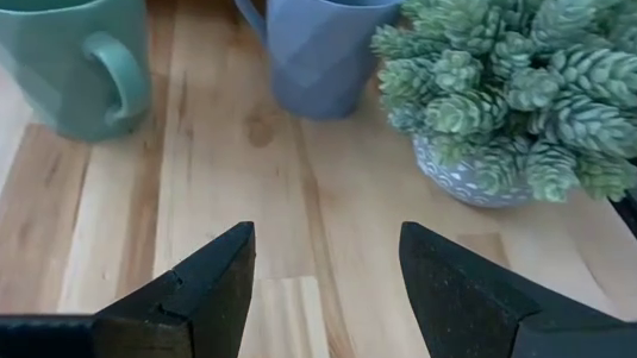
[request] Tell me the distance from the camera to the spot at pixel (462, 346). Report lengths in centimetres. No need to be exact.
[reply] approximately 8 cm
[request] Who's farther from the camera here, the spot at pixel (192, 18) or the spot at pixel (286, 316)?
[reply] the spot at pixel (192, 18)
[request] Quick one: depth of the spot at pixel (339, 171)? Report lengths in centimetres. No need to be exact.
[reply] approximately 27 cm
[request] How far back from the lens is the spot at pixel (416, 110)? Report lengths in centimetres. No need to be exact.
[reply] approximately 22 cm
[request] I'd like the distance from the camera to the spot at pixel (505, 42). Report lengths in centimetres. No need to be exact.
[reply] approximately 18 cm
